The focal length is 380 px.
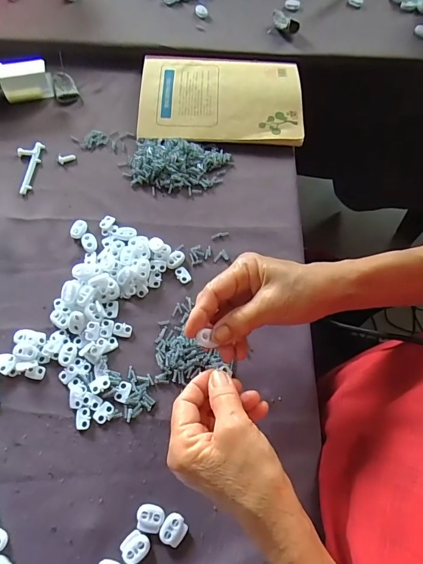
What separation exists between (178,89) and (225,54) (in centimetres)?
10.1

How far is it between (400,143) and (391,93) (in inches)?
4.19

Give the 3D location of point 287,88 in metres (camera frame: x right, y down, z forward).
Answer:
(0.101, -0.258, 0.502)

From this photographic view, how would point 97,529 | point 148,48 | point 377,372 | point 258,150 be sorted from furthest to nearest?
point 148,48
point 258,150
point 377,372
point 97,529

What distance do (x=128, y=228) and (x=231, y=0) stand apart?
43.0 centimetres

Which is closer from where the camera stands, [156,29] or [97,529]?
[97,529]

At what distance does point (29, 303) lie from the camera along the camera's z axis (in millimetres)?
388

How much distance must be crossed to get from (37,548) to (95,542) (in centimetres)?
4.7

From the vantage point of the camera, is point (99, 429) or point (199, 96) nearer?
point (99, 429)

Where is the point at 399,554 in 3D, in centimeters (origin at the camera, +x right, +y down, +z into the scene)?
(11.6, 16.9, 23.3)

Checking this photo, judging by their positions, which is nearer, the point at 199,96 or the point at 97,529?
the point at 97,529

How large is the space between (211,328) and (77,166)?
28.6cm

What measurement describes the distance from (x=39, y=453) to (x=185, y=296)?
193 mm

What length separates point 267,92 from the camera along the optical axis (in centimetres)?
49.7

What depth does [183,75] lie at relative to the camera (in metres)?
0.503

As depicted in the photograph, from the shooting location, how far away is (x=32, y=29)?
545mm

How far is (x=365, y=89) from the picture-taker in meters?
0.555

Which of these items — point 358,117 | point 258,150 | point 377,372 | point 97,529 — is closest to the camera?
point 97,529

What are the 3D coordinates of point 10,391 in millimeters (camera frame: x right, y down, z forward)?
(-188, 102, 352)

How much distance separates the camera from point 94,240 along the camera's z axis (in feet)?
1.361

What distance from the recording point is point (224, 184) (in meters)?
0.456

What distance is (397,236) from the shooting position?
3.312 ft

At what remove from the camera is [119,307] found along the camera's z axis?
386 millimetres
